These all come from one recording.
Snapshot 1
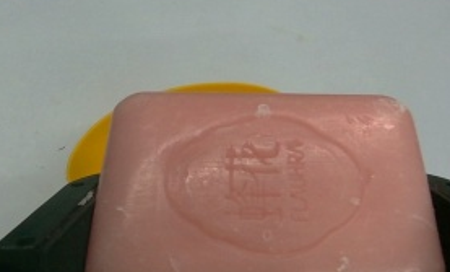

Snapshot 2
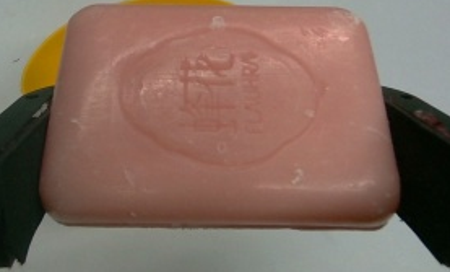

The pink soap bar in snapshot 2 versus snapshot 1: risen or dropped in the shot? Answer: risen
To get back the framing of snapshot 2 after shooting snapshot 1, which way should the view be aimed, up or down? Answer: down
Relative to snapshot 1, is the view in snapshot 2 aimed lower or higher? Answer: lower
